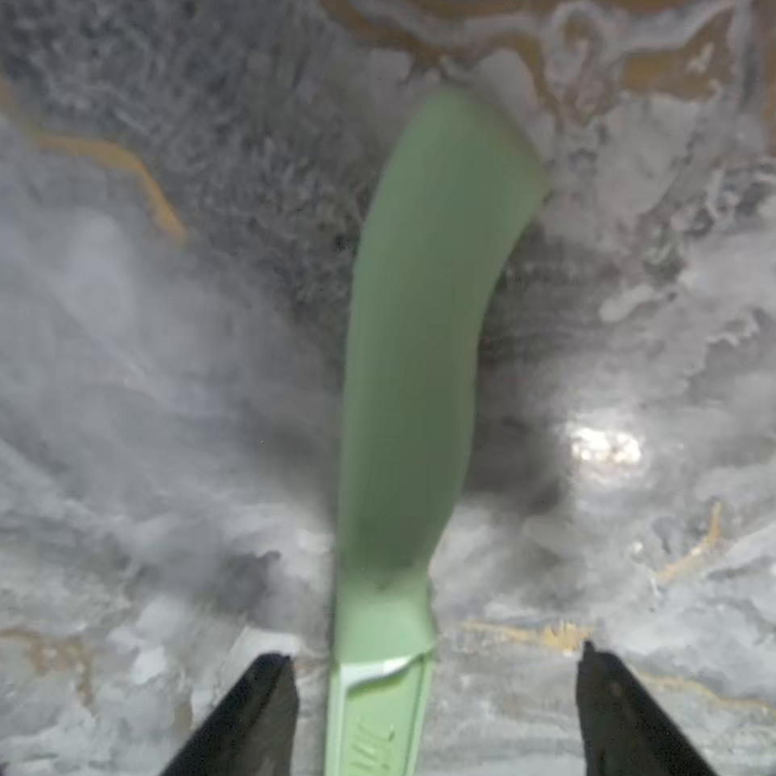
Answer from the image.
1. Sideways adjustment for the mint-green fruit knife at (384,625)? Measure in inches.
Left: 0.4 inches
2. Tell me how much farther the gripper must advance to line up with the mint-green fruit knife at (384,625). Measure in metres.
0.008 metres
